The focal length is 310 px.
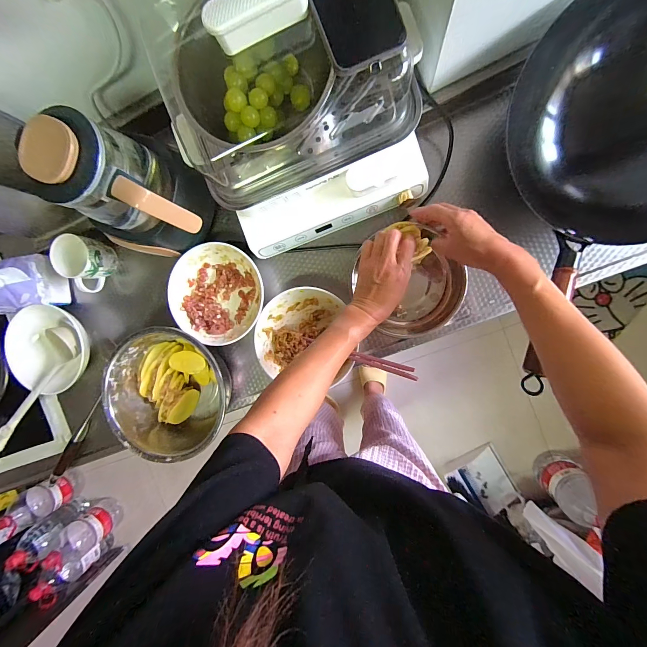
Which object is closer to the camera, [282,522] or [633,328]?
[282,522]

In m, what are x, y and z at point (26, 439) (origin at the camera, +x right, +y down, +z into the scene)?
(-0.694, 0.270, 0.734)

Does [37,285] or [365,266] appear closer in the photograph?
[365,266]

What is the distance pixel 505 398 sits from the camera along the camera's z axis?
1.363 meters

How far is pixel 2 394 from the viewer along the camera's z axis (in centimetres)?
72.7

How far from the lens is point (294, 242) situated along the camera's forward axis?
548 millimetres

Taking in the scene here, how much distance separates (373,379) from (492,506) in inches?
28.98

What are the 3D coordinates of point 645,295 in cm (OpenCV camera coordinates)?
(125.5, -11.0, 122.5)

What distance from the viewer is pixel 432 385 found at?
1.461 meters

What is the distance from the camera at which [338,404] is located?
1.422 metres

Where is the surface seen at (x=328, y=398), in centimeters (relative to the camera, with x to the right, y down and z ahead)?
(2.3, 33.3, 139.2)

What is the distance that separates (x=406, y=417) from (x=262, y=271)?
1142 millimetres

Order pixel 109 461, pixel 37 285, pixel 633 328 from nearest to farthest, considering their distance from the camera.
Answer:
pixel 37 285, pixel 633 328, pixel 109 461

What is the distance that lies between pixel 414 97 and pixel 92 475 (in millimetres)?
2119

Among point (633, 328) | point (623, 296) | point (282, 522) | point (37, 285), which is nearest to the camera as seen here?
point (282, 522)

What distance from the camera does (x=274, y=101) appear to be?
0.412 meters

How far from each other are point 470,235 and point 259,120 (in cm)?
30.7

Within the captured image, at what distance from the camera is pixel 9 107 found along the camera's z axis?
0.498m

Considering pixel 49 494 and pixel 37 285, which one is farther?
pixel 49 494

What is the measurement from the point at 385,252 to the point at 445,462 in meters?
1.301

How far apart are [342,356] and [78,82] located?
613 mm

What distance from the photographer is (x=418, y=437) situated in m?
1.458

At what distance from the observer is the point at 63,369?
2.149ft
